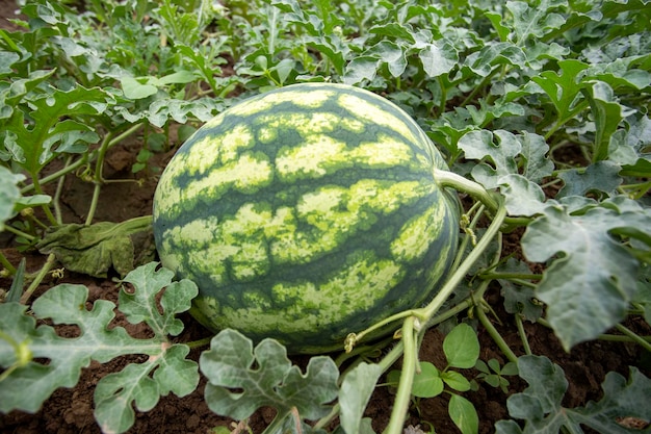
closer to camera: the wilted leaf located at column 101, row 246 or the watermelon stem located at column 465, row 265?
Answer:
The watermelon stem
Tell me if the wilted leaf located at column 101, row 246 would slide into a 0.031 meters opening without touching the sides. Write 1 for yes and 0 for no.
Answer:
0
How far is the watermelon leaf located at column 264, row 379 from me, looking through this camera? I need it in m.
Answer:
0.494 meters
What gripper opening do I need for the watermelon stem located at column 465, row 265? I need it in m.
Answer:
0.009 meters
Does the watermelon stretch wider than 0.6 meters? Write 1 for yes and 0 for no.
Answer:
0
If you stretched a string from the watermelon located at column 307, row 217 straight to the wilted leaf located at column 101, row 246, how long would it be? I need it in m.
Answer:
0.285 meters
